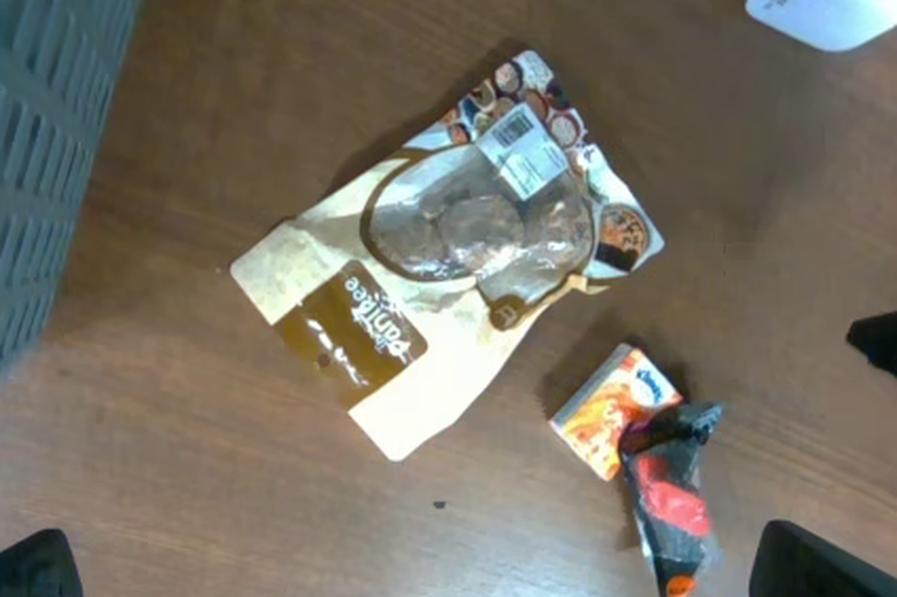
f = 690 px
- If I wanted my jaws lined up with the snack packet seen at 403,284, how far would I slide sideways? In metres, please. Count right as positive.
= -0.012
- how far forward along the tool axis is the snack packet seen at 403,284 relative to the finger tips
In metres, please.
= 0.305
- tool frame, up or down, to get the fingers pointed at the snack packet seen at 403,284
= down
